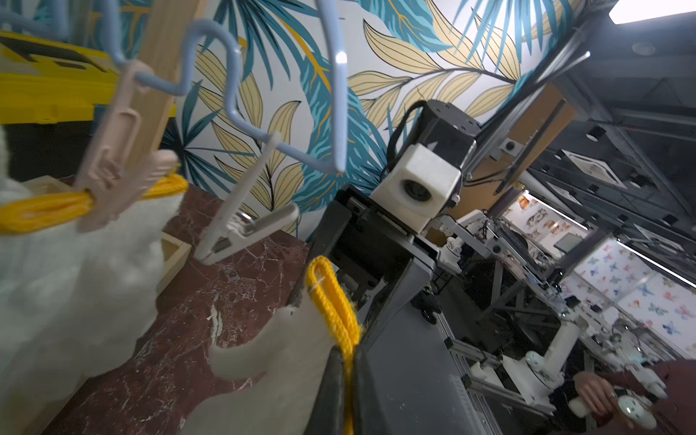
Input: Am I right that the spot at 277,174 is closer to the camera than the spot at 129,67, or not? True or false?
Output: False
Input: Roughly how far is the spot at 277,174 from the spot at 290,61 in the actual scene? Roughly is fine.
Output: 12 inches
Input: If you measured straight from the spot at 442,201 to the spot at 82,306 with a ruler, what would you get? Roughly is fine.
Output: 9 inches
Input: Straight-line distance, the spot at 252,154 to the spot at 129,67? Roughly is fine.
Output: 26 inches
